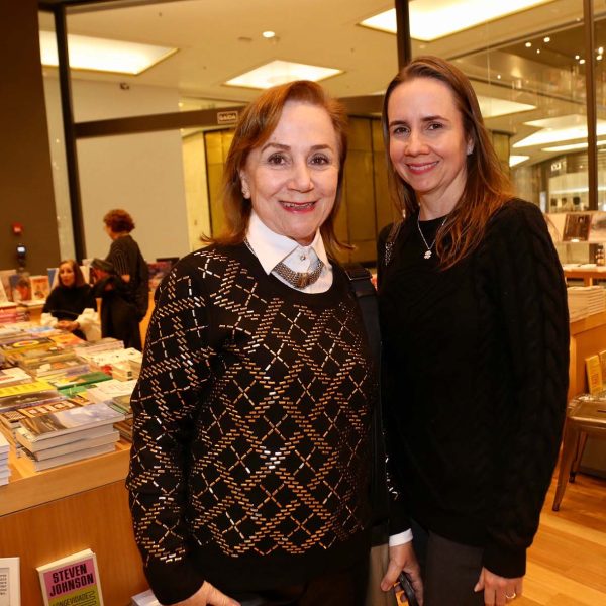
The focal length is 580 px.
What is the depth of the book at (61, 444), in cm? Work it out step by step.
Edge pixels: (18, 441), (119, 435)
Physical size ≈ 29.2 cm
Size in pixels = sqrt((119 - 18)^2 + (441 - 435)^2) = 101 px
Depth = focal length * physical size / size in pixels = 580 * 29.2 / 101 = 167.7 cm
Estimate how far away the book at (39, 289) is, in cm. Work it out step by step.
Edge pixels: (39, 275), (39, 300)
Physical size ≈ 25.7 cm
Size in pixels = 300 - 275 = 25 px
Depth = focal length * physical size / size in pixels = 580 * 25.7 / 25 = 596.2 cm
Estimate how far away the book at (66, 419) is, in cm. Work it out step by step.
Edge pixels: (21, 434), (120, 412)
Physical size ≈ 29.8 cm
Size in pixels = sqrt((120 - 21)^2 + (434 - 412)^2) = 101 px
Depth = focal length * physical size / size in pixels = 580 * 29.8 / 101 = 171.1 cm
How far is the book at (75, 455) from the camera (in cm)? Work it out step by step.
Edge pixels: (34, 466), (116, 447)
Physical size ≈ 24.3 cm
Size in pixels = sqrt((116 - 34)^2 + (466 - 447)^2) = 84 px
Depth = focal length * physical size / size in pixels = 580 * 24.3 / 84 = 167.8 cm
